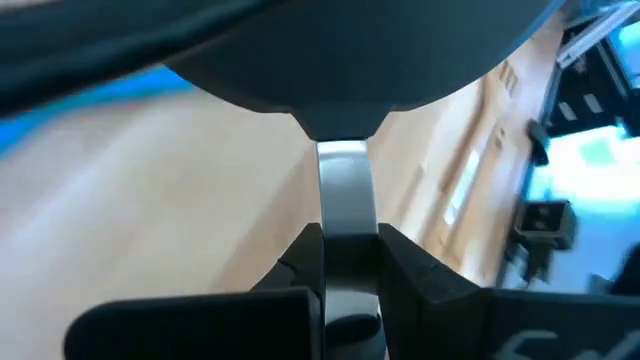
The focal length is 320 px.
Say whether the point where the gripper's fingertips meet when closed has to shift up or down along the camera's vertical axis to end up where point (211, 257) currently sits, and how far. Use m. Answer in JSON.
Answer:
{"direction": "down", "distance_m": 0.022}

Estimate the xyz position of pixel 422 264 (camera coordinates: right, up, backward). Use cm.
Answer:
(2.3, -1.9, -7.4)

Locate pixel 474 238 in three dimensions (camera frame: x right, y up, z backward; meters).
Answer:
(0.147, -0.053, -0.312)

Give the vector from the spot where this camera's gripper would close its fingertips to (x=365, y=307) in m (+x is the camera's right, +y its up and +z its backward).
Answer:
(0.002, -0.017, 0.017)

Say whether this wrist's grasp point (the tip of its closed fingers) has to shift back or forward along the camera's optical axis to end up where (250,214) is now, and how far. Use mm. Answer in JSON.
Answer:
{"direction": "forward", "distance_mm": 87}

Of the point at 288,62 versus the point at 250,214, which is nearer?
the point at 288,62

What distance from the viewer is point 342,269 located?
0.300ft

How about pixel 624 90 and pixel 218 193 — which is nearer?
pixel 218 193

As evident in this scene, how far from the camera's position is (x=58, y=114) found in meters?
0.15

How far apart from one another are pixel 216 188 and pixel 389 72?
0.14 metres

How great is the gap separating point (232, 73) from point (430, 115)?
0.27 meters

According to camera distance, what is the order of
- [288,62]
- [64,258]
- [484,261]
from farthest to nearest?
[484,261] → [64,258] → [288,62]

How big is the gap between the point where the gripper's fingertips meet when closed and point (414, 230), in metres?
0.17

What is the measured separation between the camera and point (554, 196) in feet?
1.37

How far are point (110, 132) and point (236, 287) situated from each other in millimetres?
106

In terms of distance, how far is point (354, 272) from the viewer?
0.09m

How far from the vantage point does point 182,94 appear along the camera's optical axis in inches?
7.28

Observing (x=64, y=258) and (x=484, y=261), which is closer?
(x=64, y=258)

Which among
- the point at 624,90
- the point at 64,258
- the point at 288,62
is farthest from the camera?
the point at 624,90

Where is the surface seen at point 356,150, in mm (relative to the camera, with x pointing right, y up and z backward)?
(10, 9, -91)

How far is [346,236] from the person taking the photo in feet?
0.30

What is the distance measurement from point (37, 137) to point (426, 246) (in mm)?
260

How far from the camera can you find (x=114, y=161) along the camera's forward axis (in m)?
0.16

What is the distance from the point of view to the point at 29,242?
5.52 inches

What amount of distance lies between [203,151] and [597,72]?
705mm

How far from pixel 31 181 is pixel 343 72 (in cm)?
15.4

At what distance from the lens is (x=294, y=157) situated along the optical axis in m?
0.22
